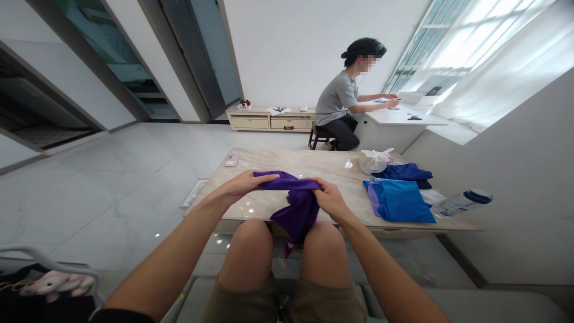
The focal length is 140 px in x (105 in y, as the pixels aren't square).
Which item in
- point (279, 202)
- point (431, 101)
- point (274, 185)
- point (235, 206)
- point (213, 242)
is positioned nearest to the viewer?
point (274, 185)

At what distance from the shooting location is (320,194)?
325mm

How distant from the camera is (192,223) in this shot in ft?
0.81

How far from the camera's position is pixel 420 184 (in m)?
0.79

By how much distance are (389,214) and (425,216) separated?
0.16 m

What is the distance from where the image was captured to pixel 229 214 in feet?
8.91

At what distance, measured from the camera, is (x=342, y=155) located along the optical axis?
1034mm

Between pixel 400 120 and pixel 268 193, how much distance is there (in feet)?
3.91

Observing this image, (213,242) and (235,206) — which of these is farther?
(235,206)

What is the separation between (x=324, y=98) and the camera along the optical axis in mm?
1239

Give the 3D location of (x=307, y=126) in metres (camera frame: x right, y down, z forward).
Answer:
(0.361, -0.754, 2.208)

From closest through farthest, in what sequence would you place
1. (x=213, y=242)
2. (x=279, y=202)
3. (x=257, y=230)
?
(x=257, y=230), (x=279, y=202), (x=213, y=242)

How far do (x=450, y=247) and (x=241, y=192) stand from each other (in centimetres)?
146.9

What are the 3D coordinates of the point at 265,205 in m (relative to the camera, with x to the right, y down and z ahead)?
(-0.090, 0.278, 0.665)

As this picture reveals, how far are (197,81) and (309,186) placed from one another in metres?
3.12

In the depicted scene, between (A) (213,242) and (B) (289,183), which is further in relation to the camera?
(A) (213,242)

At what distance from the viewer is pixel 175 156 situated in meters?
1.86

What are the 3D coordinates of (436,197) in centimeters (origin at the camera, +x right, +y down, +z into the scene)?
(76.9, 23.5, 70.8)

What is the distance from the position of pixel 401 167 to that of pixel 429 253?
74.2 cm

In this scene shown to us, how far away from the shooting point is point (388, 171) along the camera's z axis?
857 mm

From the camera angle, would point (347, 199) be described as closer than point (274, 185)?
No

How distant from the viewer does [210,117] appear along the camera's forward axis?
114.21 inches

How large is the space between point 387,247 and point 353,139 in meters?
1.10
